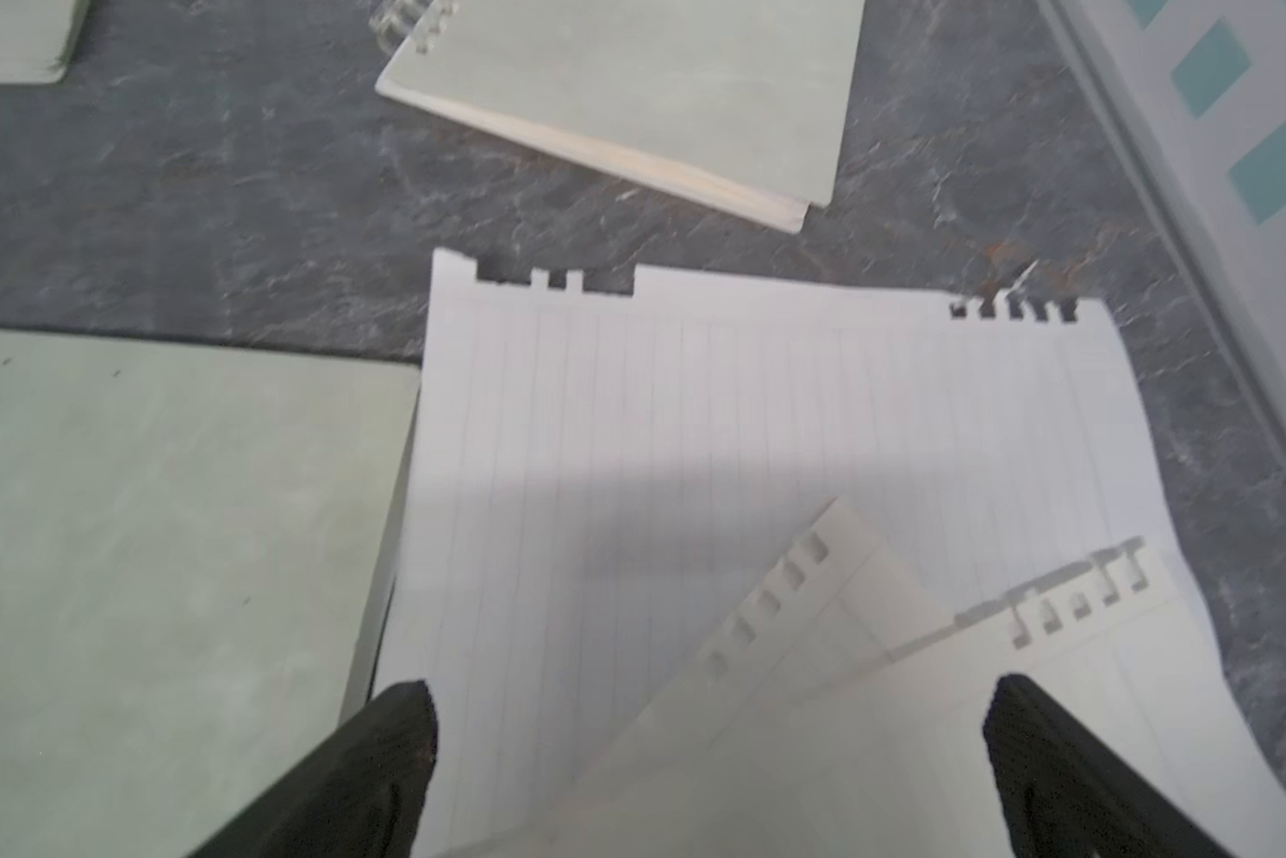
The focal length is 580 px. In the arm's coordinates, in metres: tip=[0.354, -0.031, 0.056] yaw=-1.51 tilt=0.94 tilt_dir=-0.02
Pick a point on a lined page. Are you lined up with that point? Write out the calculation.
Lined page: at (643, 433)
Where the gripper would land, going straight down: (686, 728)
Gap right in the image ≈ -0.014 m
Gap up in the image ≈ 0.067 m
Image right, in the arm's axes = (cos(yaw), sin(yaw)) = (cos(-1.51), sin(-1.51)) = (0.061, -0.998)
Image up, in the arm's axes = (-sin(yaw), cos(yaw)) = (0.998, 0.061)
Move = gap right * image right + gap up * image up = -0.014 * (0.061, -0.998) + 0.067 * (0.998, 0.061) = (0.066, 0.018) m
Target = tip + move = (0.354, -0.031) + (0.066, 0.018) = (0.420, -0.013) m
Distance to move = sqrt(0.066^2 + 0.018^2) = 0.068 m
Lined up (within 0.02 m)? 0.068 >= 0.02, so no
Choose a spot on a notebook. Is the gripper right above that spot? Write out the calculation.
Notebook: at (631, 34)
Where the gripper would land, going straight down: (686, 728)
Gap right in the image ≈ -0.027 m
Gap up in the image ≈ 0.208 m
Image right, in the arm's axes = (cos(yaw), sin(yaw)) = (cos(-1.51), sin(-1.51)) = (0.061, -0.998)
Image up, in the arm's axes = (-sin(yaw), cos(yaw)) = (0.998, 0.061)
Move = gap right * image right + gap up * image up = -0.027 * (0.061, -0.998) + 0.208 * (0.998, 0.061) = (0.206, 0.040) m
Target = tip + move = (0.354, -0.031) + (0.206, 0.040) = (0.560, 0.009) m
Distance to move = sqrt(0.206^2 + 0.040^2) = 0.210 m
Lined up (within 0.02 m)? 0.210 >= 0.02, so no
